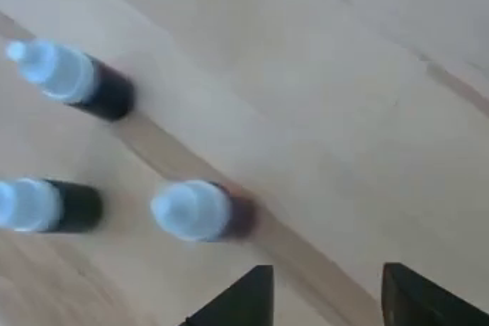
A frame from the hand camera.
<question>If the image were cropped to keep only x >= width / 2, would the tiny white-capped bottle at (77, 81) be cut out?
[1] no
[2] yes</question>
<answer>[2]</answer>
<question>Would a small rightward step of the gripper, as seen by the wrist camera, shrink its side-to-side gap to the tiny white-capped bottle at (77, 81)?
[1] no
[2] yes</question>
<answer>[1]</answer>
